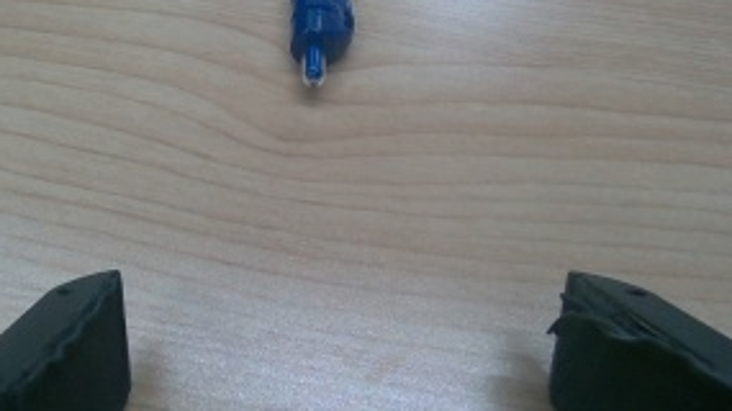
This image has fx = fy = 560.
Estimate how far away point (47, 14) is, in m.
0.155
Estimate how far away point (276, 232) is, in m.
0.121
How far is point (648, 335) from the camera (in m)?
0.070
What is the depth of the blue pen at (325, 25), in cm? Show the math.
Real span ≈ 1.5 cm
Opposite edges: (294, 25), (353, 25)
Span in the image = 353 − 294 = 59 px
Distance from the camera = focal length × real span / span in the image = 560 × 1.5 / 59 = 14.2 cm
